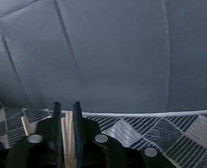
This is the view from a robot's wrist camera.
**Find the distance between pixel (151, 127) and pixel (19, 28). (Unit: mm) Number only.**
406

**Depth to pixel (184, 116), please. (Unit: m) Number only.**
0.379

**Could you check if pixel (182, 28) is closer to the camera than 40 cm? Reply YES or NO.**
YES.

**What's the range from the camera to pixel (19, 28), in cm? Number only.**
34.0

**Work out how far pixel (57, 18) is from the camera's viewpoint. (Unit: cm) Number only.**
30.7

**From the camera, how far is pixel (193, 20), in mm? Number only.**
257

